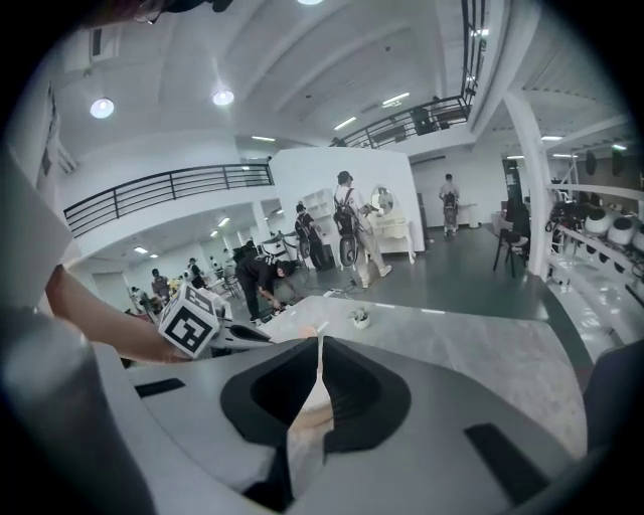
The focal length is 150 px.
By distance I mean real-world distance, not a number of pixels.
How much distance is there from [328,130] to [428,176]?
5.36 metres

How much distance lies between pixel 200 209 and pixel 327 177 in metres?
3.22

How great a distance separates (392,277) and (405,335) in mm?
2221

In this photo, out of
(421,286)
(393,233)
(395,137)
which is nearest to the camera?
(421,286)

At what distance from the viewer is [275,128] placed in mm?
4581

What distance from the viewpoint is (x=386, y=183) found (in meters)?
2.88

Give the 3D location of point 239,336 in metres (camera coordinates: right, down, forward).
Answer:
(-0.166, 0.154, 0.267)

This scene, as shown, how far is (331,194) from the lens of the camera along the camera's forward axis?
3.54 m

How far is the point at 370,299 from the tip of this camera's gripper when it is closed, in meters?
2.20

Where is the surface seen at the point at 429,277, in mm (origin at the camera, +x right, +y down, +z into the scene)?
(1729, 271, 2148)

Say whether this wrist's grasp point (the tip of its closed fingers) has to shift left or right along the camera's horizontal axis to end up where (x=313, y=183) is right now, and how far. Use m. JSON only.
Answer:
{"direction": "left", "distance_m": 0.219}

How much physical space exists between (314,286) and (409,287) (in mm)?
1783

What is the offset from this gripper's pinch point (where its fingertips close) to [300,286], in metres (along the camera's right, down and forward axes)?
(-0.474, 0.522, 3.208)

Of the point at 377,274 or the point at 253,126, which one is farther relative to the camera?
the point at 253,126

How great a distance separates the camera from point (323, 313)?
0.81 metres

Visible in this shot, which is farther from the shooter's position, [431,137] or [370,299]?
[431,137]

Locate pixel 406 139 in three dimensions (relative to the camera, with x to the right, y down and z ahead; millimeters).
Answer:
(2440, -3524, 3383)

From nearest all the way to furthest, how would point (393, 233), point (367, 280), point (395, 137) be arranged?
point (367, 280), point (393, 233), point (395, 137)

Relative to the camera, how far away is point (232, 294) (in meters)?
3.57

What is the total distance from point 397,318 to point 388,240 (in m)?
3.04

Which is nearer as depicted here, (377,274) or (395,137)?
(377,274)

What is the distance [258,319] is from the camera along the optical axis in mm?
2213

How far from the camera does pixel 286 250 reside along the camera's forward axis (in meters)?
4.30

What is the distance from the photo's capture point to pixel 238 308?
114.83 inches

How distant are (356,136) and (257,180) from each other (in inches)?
140.26

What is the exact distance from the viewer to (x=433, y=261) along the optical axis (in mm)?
2575

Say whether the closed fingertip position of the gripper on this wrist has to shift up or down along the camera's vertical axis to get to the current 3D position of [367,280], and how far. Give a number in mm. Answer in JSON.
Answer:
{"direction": "down", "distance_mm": 278}
